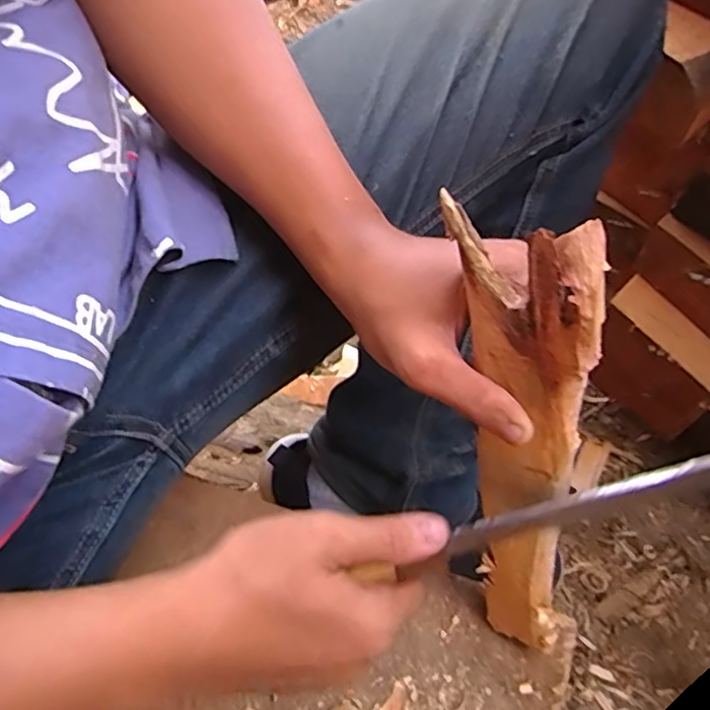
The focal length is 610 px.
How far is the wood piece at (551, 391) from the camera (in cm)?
30.2
